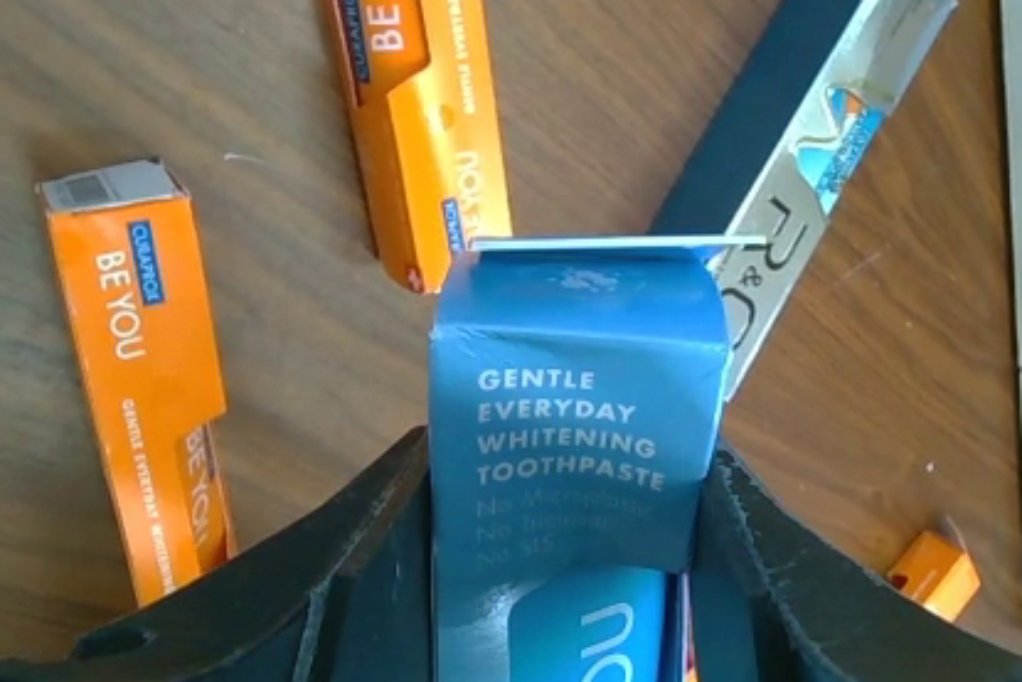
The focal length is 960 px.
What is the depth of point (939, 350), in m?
0.523
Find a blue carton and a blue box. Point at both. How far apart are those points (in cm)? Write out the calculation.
Blue carton: at (582, 353), depth: about 11.3 cm
Blue box: at (865, 8), depth: about 35.5 cm
Gap across the image: about 14.7 cm
Depth gap = 35.5 - 11.3 = 24.2 cm
Total distance = sqrt(gap across the image^2 + depth gap^2) = sqrt(14.7^2 + 24.2^2) = 28.3 cm
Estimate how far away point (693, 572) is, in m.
0.126
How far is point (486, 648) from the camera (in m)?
0.130
